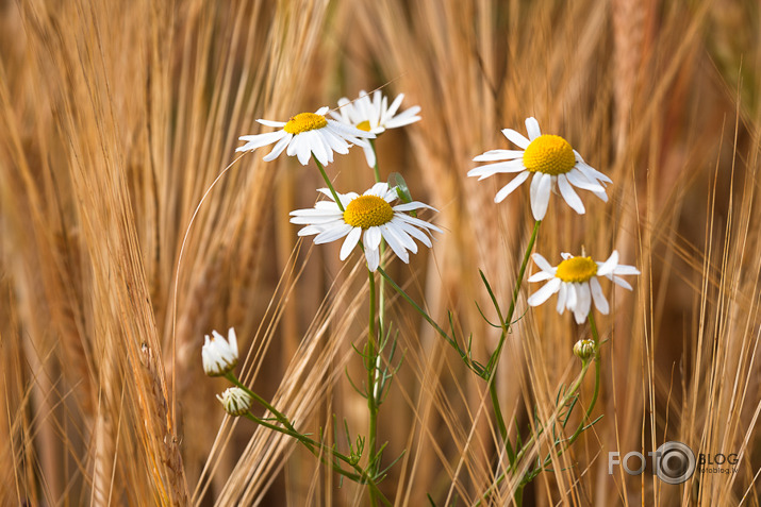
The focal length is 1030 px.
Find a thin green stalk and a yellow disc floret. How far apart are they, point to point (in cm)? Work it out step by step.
Thin green stalk: at (501, 341), depth ≈ 24.0 cm
Yellow disc floret: at (549, 155), depth ≈ 24.5 cm
Gap across the image ≈ 4.6 cm
Depth gap = 24.5 − 24.0 = 0.5 cm
Straight-line distance = √(gap across the image² + depth gap²) = √(4.6² + 0.5²) = 4.6 cm
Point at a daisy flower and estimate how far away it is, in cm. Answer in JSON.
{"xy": [366, 223], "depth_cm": 24.9}
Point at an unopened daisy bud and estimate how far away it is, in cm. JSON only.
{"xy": [219, 353], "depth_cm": 23.6}
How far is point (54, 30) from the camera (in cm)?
31.4
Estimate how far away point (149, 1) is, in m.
0.328
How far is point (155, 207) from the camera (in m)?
0.332
